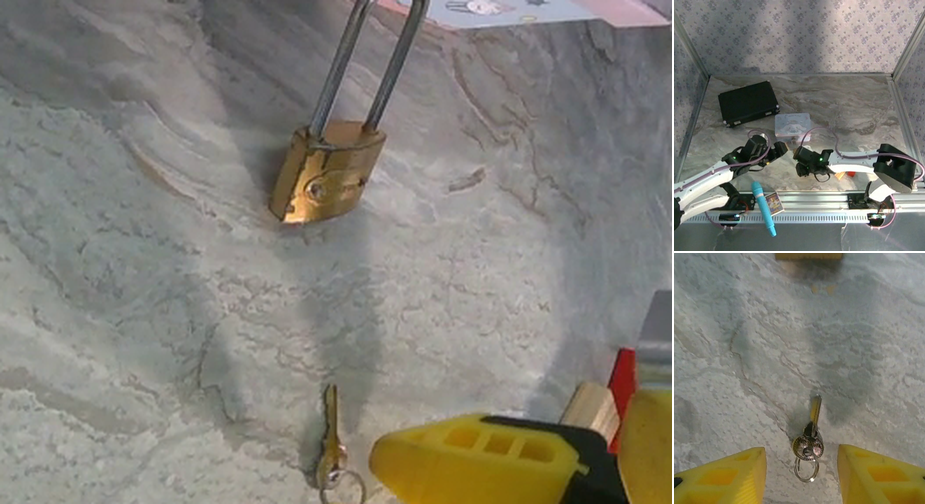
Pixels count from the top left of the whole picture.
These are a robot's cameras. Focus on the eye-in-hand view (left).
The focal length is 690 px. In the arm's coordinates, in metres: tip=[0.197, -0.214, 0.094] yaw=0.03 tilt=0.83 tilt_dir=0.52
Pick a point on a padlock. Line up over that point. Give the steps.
Padlock: pixel (326, 173)
Where the gripper would land: (33, 308)
Offset right in the picture ≈ 0.073 m
Offset up in the picture ≈ 0.026 m
Picture right, in the arm's axes = (cos(yaw), sin(yaw)) = (cos(0.03), sin(0.03)) = (1.000, 0.030)
Picture up, in the arm's axes = (-sin(yaw), cos(yaw)) = (-0.030, 1.000)
Move = offset right * picture right + offset up * picture up = 0.073 * (1.000, 0.030) + 0.026 * (-0.030, 1.000) = (0.072, 0.028) m
New position = tip + move = (0.197, -0.214) + (0.072, 0.028) = (0.269, -0.186) m
Length of the move = sqrt(0.072^2 + 0.028^2) = 0.077 m
Lined up before moving (within 0.02 m)? 0.077 >= 0.02, so no
